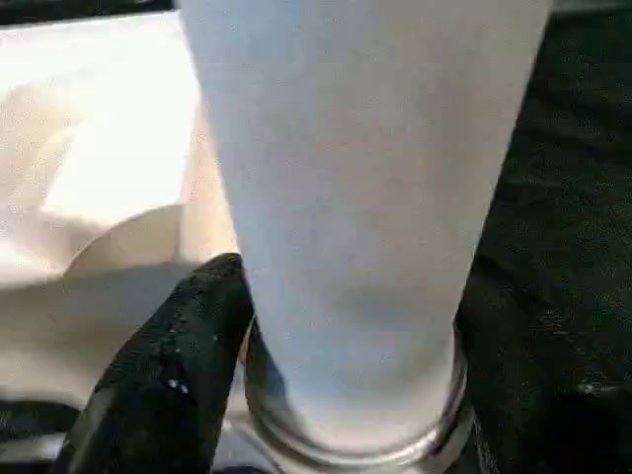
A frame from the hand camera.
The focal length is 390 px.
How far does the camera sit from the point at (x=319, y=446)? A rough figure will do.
The depth is 9 centimeters.
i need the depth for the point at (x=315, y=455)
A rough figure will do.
The camera is 9 centimeters from the point at (x=315, y=455).
